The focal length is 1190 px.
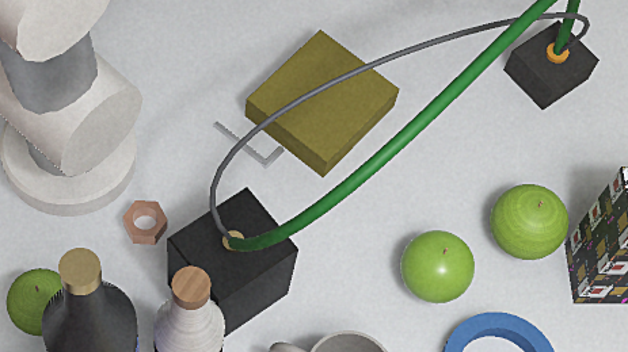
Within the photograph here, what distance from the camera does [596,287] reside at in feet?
3.781

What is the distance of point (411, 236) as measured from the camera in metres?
1.204

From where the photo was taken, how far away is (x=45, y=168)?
3.768ft

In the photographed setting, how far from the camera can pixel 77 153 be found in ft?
3.503

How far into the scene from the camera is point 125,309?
91.8 cm

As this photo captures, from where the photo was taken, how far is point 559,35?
49.07 inches

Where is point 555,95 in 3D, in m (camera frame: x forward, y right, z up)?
(1.273, 0.253, 0.085)

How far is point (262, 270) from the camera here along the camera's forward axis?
1047 mm

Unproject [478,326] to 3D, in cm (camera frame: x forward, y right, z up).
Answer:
(114.1, 15.6, -14.4)

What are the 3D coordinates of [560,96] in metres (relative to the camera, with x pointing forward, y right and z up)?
(1.293, 0.263, 0.084)

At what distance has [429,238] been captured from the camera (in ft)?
3.733

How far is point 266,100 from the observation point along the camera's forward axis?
1217 millimetres
